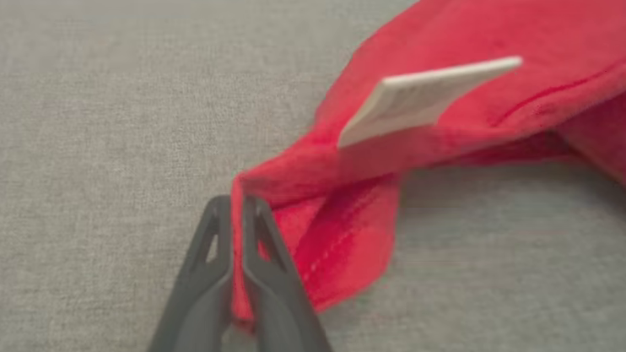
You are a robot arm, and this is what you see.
Please determine how far apart the red fabric @ <548, 24> and the surface at <85, 134> are.
1. 0.085 m
2. 0.165 m
2
I'd like to know the distance between the surface at <134, 338> and the surface at <233, 168>.
1. 0.068 m
2. 0.042 m
1
How far from the camera would you say the surface at <233, 168> is?
1. 0.105 m
2. 0.151 m
2
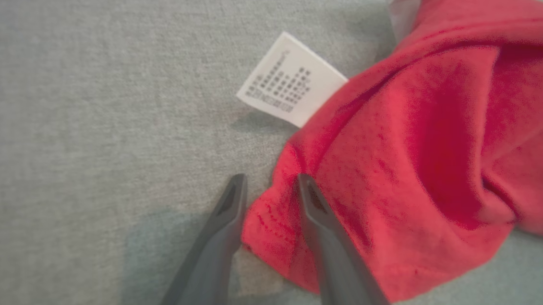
Please determine how far apart the label @ <291, 79> and the garment @ <425, 163> are.
1. 0.065 m
2. 0.032 m
1
I'd like to know the distance between the surface at <450, 243> and the surface at <413, 87>.
1. 0.119 m
2. 0.063 m
2
How far from the camera would you say the garment @ <425, 163> is?
1. 0.030 m
2. 0.017 m
3. 0.095 m
4. 0.053 m
3
